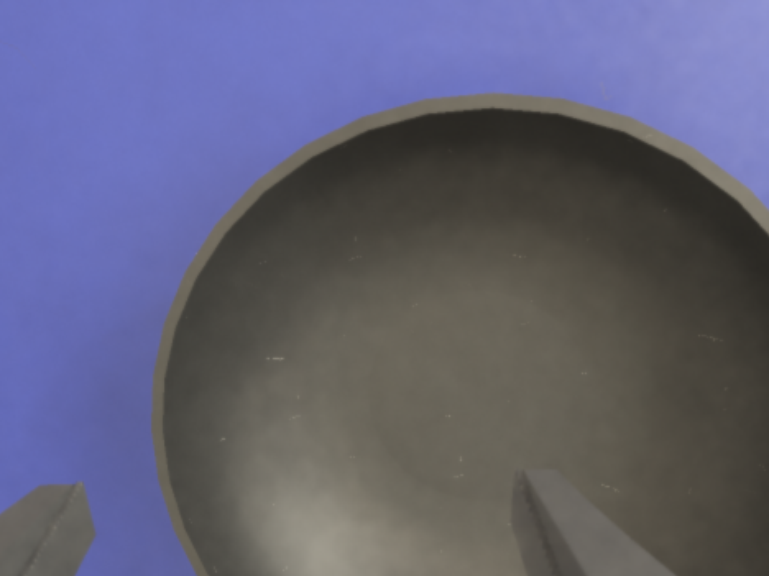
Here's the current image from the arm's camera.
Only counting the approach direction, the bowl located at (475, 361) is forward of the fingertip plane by 8.7 centimetres.
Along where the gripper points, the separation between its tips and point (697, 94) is 9.6 centimetres.
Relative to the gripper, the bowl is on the right.
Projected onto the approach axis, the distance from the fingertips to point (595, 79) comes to 10.1 centimetres.
